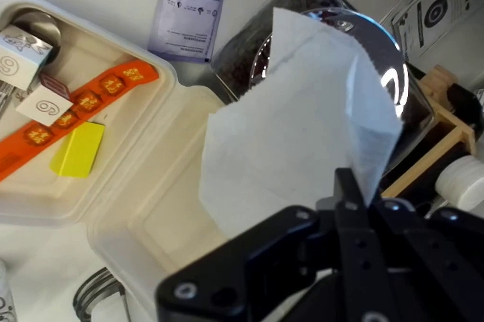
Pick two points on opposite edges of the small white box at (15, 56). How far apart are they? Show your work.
Real size: about 4.0 cm
Edge pixels: (3, 80), (27, 33)
Size in pixels = sqrt((27 - 3)^2 + (80 - 33)^2) = 53 px
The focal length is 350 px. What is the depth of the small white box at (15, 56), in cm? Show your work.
Depth = focal length * real size / size in pixels = 350 * 4.0 / 53 = 26.4 cm
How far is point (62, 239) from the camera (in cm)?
43.7
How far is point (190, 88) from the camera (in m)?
0.346
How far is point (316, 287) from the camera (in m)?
0.090
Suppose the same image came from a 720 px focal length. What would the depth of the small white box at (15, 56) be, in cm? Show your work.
Depth = focal length * real size / size in pixels = 720 * 4.0 / 53 = 54.3 cm
